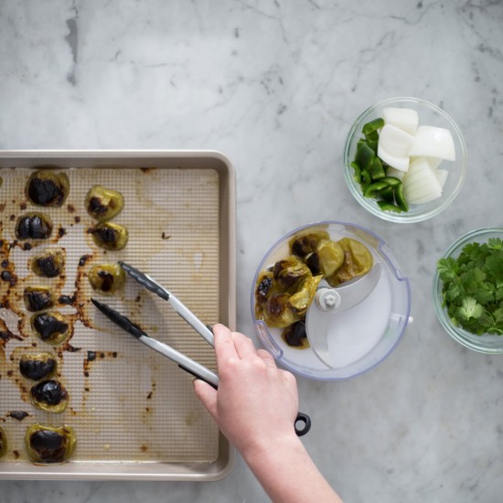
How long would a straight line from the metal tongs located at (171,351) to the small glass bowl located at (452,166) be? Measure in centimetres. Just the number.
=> 34.2
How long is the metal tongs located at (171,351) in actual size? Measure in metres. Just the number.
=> 0.236
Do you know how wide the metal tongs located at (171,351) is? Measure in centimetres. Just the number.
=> 4.8
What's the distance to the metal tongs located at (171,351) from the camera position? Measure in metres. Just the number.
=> 0.967
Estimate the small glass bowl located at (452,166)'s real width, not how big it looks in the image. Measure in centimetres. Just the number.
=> 12.7
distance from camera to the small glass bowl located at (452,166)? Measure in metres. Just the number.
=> 1.046
